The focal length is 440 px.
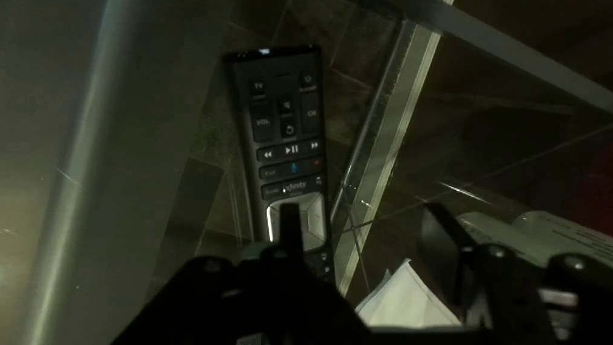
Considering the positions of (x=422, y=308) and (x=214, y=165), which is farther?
(x=422, y=308)

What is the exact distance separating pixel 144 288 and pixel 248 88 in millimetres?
133

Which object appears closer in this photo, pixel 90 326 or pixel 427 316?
pixel 90 326

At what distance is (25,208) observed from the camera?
0.22 metres

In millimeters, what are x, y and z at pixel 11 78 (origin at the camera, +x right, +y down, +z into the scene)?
(-137, -44, 200)

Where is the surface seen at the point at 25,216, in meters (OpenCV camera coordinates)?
(-0.144, 0.023, 0.219)

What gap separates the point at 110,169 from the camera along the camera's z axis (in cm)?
22.8

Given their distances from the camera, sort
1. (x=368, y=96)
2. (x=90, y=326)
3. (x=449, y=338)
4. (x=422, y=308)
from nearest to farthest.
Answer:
(x=449, y=338) → (x=90, y=326) → (x=422, y=308) → (x=368, y=96)

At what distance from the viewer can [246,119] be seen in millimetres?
218

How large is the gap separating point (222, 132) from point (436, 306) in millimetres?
214

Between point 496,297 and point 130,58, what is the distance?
19.6 centimetres

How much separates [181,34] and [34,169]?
100 millimetres

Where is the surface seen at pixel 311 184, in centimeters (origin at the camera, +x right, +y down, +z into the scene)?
(0.2, 0.6, 23.9)

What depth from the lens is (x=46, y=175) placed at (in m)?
0.22

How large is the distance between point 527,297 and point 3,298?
0.25 meters

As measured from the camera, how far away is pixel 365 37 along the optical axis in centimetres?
102.3

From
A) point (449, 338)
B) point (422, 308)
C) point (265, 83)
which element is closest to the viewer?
point (449, 338)

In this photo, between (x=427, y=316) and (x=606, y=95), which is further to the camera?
(x=606, y=95)

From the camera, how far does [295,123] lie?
22.6 centimetres

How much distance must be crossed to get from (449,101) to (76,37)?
33.46 inches

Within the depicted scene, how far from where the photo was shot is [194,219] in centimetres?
25.5

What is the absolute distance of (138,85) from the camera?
223mm

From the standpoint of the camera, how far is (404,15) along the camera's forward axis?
0.29m
